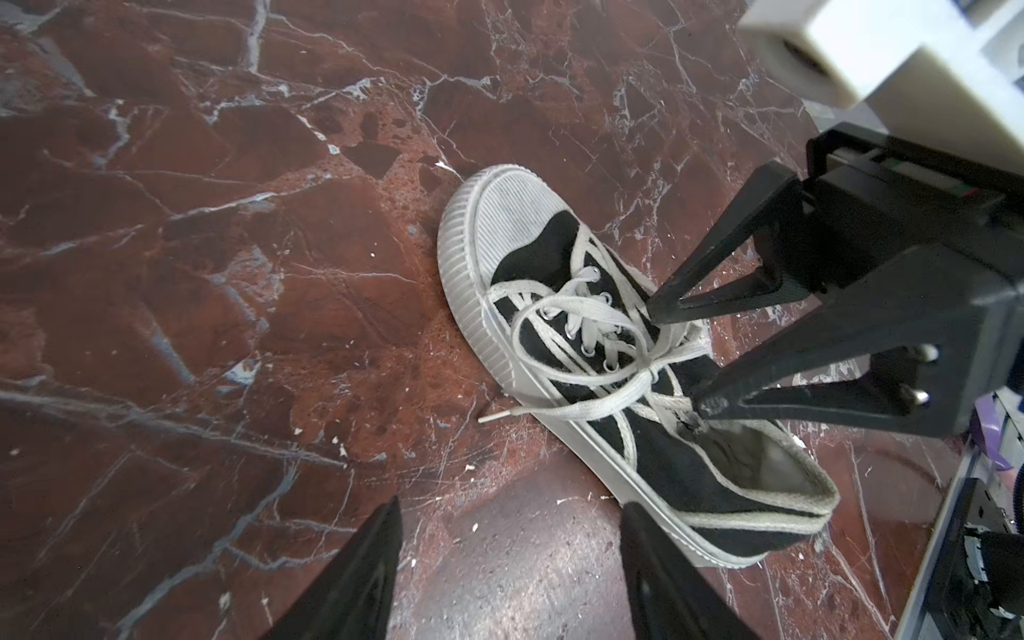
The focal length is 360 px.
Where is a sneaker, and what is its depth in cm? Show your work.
Location: (545, 296)
Edges: (438, 236), (787, 545)
Size in pixels = sqrt((787 - 438)^2 + (545 - 236)^2) = 466 px
Real size: about 22.7 cm
Depth = focal length * real size / size in pixels = 360 * 22.7 / 466 = 17.5 cm
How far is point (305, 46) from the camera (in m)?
0.213
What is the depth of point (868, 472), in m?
0.330
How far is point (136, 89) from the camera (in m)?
0.169
